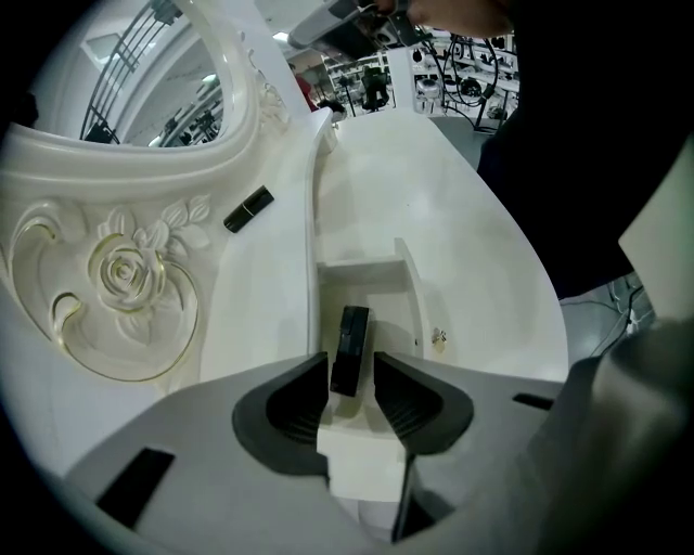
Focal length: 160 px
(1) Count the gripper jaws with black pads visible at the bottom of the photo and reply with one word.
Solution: Two
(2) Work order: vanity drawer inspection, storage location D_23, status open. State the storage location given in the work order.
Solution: D_23
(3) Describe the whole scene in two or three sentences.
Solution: A gripper with black-padded jaws reaches toward a black object at a small open drawer in a white vanity. Another small black object rests on a ledge below an ornate mirror frame. A person in dark clothing stands at the right, and a cluttered room with shelves is visible in the background.
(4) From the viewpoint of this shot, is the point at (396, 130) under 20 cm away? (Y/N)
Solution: N
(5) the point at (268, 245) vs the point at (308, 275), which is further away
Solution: the point at (268, 245)
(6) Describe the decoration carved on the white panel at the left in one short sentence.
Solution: It has a raised rose with leaves and curling scrolls trimmed in gold.
